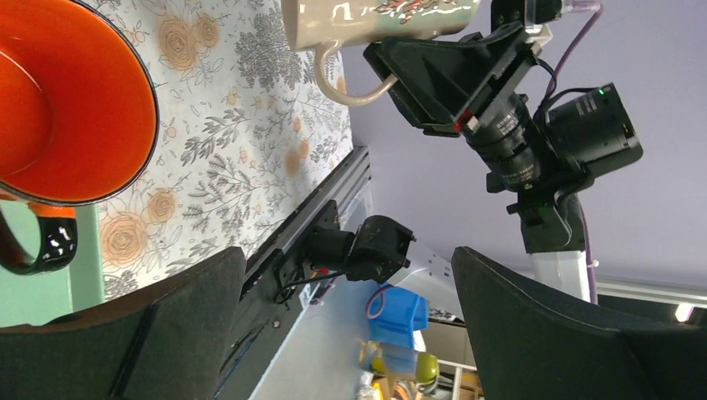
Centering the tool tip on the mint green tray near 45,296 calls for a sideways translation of 193 mm to the left.
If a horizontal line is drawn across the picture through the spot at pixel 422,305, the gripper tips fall above it.
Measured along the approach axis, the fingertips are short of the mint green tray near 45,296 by 17 mm.
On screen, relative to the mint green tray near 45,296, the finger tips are higher.
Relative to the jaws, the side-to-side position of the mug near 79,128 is 158 mm to the left.
